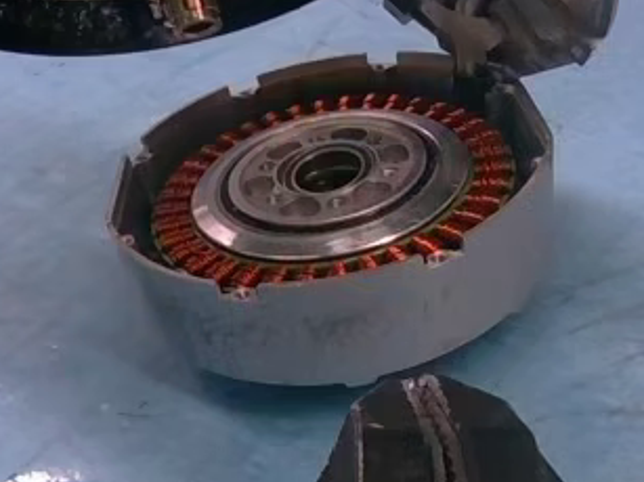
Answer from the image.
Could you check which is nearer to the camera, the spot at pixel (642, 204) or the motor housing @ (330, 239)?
The motor housing @ (330, 239).
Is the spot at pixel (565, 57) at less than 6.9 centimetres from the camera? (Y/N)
N.
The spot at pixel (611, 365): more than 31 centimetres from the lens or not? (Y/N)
N.
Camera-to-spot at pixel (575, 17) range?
15 centimetres.
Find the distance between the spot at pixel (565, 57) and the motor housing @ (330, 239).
6 centimetres.
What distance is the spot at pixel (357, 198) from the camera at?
17 centimetres.
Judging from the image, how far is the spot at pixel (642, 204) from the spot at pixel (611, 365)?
5 centimetres.
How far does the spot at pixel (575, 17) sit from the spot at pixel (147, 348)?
11 centimetres.
